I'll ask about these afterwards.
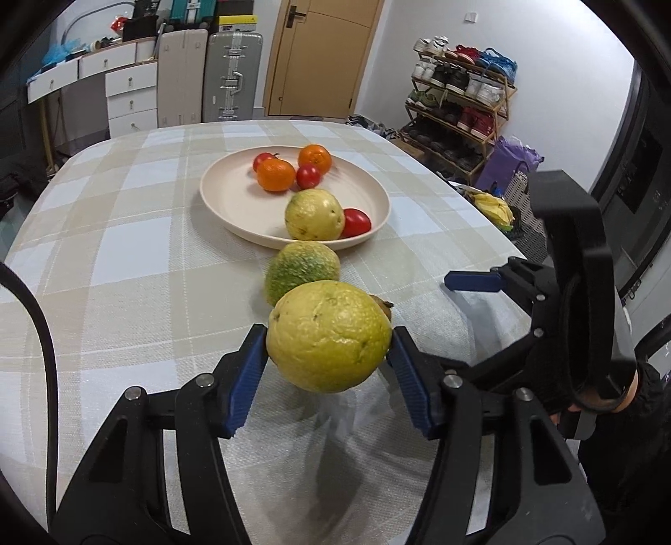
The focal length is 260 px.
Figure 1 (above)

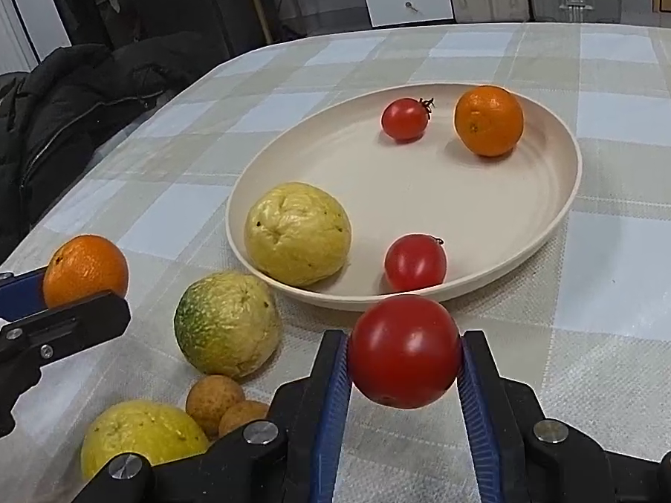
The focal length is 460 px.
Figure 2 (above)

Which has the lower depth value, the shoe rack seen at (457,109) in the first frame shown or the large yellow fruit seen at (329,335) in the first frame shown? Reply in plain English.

The large yellow fruit is in front.

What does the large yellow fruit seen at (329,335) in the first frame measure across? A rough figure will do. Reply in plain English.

5 cm, roughly.

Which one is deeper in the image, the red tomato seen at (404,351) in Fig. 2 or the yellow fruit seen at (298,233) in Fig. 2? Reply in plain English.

The yellow fruit is deeper.

